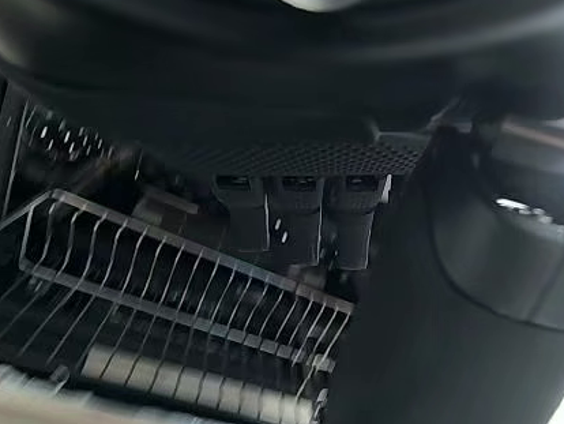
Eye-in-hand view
The range from the camera to pixel x=525, y=187 is 5.9 centimeters.
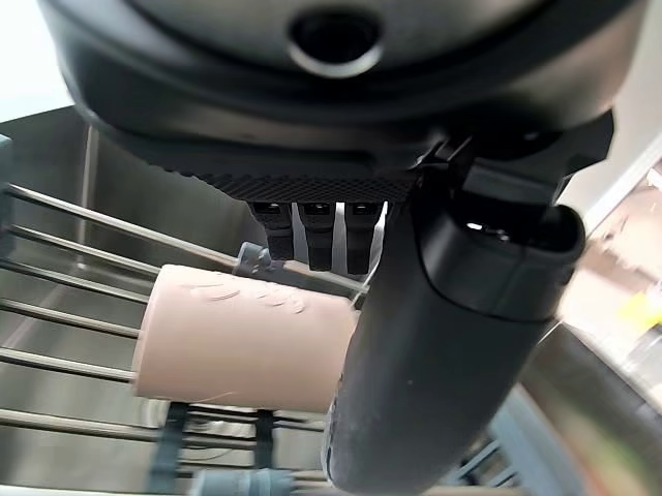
The range from the camera to pixel x=455, y=148 is 6.1 centimeters.
